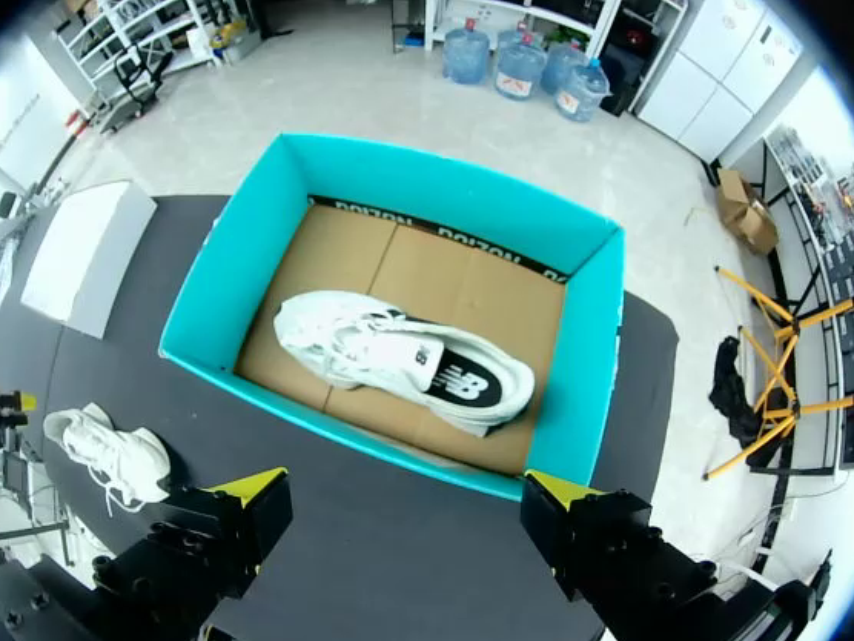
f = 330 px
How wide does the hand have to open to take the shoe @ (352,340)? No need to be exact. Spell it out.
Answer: seven centimetres
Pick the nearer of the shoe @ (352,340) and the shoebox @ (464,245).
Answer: the shoe
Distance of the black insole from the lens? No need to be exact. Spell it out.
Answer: thirty-four centimetres
